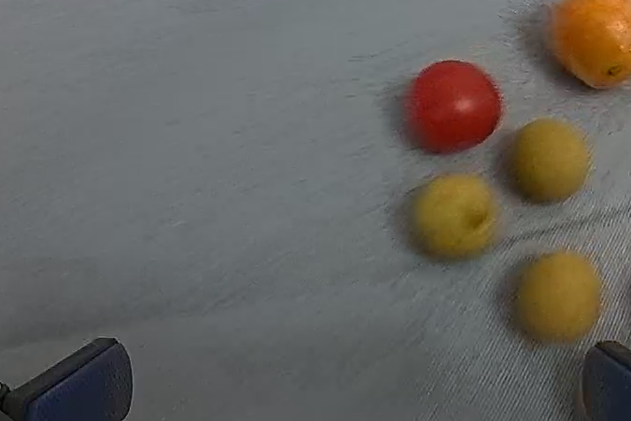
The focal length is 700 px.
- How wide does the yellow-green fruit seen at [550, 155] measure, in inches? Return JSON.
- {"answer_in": 1.0}
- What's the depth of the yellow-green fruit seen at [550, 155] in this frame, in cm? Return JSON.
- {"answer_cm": 21.8}
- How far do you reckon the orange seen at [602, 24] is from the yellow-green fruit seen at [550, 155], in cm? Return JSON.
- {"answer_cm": 5.3}
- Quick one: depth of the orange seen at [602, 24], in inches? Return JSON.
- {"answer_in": 9.0}
